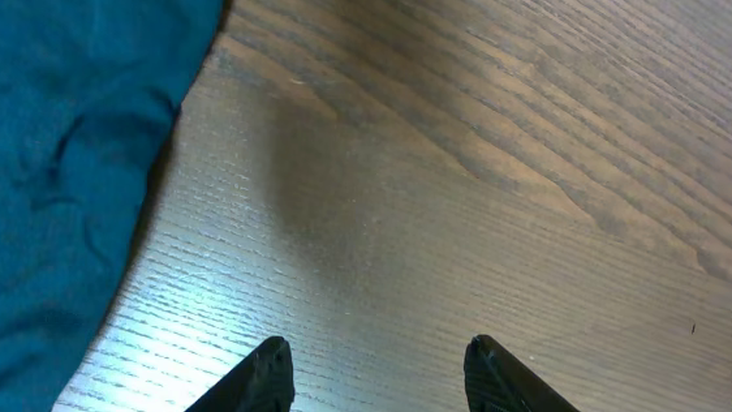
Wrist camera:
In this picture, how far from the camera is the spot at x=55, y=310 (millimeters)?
About 162 millimeters
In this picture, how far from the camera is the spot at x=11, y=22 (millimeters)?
About 157 millimeters
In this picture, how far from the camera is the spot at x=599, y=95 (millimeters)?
About 239 millimeters
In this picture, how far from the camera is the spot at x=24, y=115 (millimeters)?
About 152 millimeters
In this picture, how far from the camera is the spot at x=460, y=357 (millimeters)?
About 225 millimeters
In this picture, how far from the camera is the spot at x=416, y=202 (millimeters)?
About 217 millimeters
